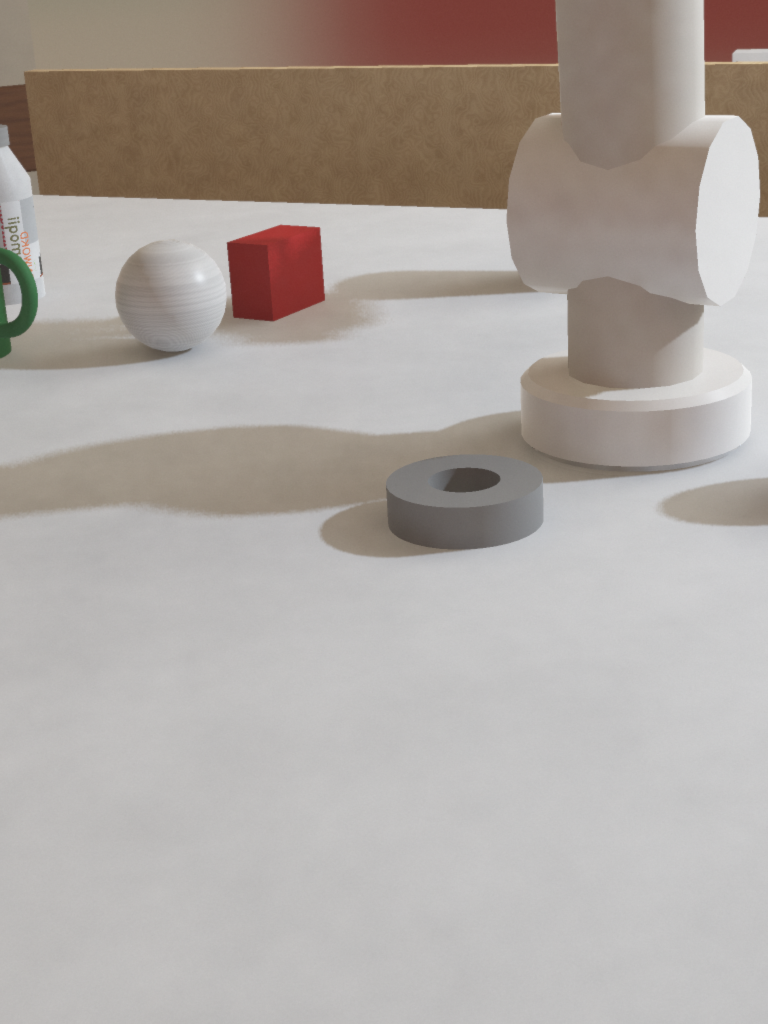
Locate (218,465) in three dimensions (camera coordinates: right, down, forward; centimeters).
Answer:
(-8.3, -2.3, 79.6)

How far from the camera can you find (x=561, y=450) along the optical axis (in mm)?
764

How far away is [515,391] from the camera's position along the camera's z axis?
887 millimetres

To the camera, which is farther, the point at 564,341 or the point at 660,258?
the point at 564,341

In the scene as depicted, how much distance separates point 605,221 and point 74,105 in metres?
1.183

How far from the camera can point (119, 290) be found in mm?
984

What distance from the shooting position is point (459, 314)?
1061mm

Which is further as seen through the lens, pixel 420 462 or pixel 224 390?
pixel 224 390

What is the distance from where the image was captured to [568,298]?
0.772 metres

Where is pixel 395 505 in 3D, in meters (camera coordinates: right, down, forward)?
(0.005, -0.003, 0.687)

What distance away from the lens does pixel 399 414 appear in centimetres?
85.9

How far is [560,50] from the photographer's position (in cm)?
72.4

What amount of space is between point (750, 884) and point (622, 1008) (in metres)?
0.065

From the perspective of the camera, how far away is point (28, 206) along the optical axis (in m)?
1.153

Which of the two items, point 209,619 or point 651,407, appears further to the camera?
point 651,407

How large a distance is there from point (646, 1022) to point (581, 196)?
0.437 meters

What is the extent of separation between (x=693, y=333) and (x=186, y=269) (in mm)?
347
